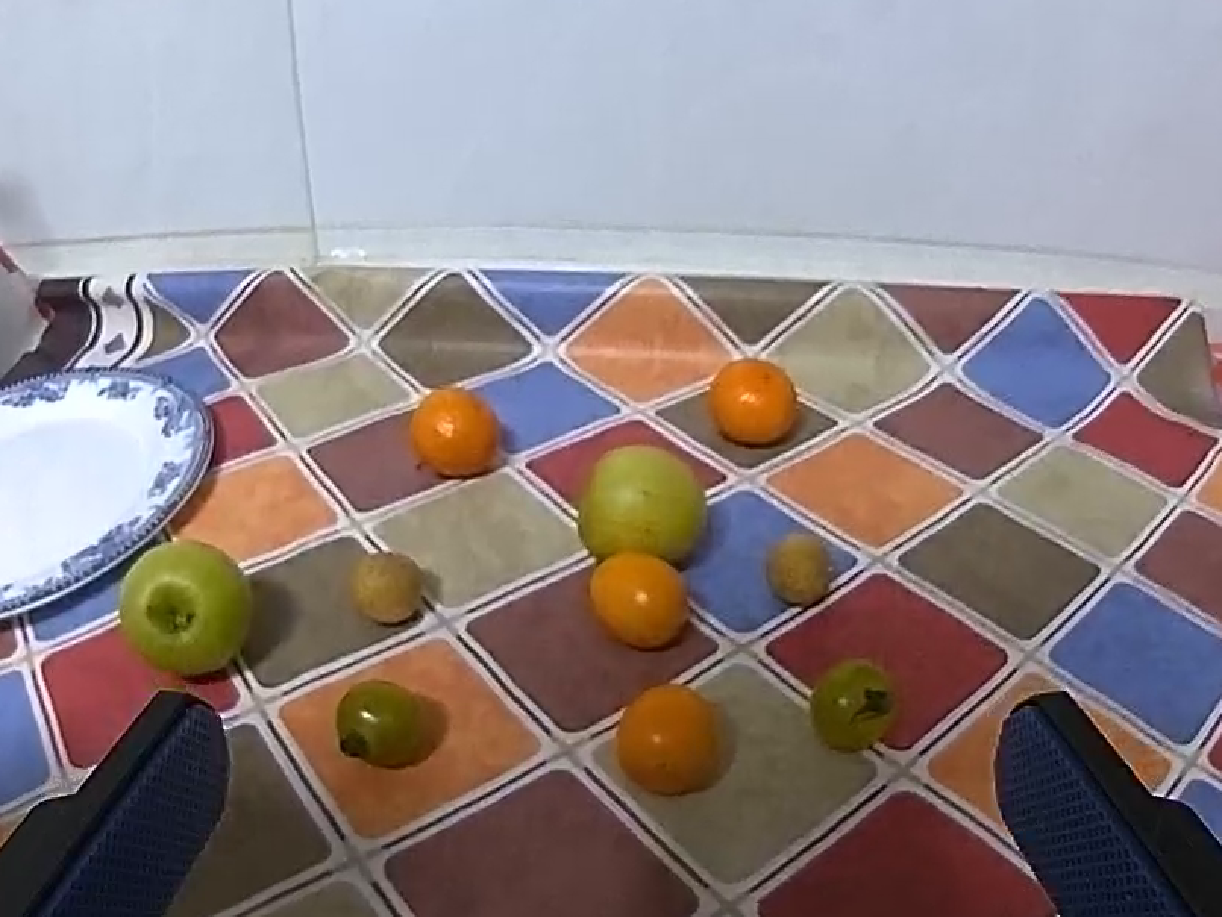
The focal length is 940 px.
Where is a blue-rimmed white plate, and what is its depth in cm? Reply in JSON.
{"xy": [47, 479], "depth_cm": 41.6}
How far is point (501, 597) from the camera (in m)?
0.36
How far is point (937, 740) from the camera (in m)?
0.29
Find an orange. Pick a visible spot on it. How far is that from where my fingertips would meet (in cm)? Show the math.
Where the fingertips would meet: pixel (619, 675), depth: about 12.9 cm
Orange: pixel (670, 726), depth: about 27.3 cm
Forward = object depth - fingertip depth = 27.3 - 12.9 = 14.4 cm
Right of the fingertips: about 1.7 cm
Down from the fingertips: about 5.7 cm
Straight-line distance = sqrt(forward^2 + right^2 + down^2) = sqrt(14.4^2 + 1.7^2 + 5.7^2) = 15.6 cm
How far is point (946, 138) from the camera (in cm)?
48.4
